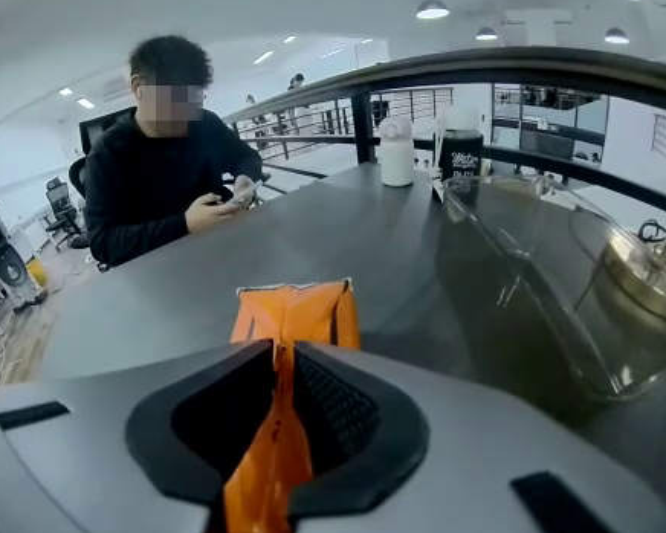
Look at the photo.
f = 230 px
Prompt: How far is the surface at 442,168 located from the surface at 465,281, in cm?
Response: It comes to 19.4 centimetres.

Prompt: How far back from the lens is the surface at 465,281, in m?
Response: 0.247 metres.

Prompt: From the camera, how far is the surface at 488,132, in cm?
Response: The depth is 512.1 centimetres.

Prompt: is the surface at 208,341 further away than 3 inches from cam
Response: Yep

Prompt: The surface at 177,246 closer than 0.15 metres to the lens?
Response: Nope

